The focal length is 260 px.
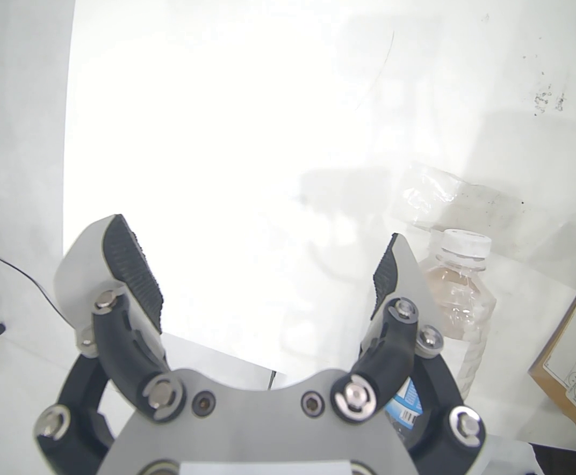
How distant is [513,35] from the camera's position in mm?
176

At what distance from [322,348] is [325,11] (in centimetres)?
29.8

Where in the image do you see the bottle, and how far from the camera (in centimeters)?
[459,287], 18.9 centimeters

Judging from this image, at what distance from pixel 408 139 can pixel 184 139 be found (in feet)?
0.621

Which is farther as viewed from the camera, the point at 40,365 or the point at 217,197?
the point at 40,365

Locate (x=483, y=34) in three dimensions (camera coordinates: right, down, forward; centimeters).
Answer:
(14.3, -14.7, 17.8)

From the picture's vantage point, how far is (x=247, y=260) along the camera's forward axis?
248 millimetres

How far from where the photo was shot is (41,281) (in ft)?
3.379

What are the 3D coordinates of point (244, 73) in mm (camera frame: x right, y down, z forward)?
(-35, -136, 199)

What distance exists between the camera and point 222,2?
0.184 metres

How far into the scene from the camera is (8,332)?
1.149 meters

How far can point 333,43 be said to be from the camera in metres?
0.188

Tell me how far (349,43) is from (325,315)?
23.5 cm

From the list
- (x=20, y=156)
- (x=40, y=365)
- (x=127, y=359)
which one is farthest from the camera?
(x=40, y=365)

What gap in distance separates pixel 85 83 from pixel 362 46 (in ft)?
0.827

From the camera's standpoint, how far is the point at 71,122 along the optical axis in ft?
0.728

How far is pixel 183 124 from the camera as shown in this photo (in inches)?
8.48
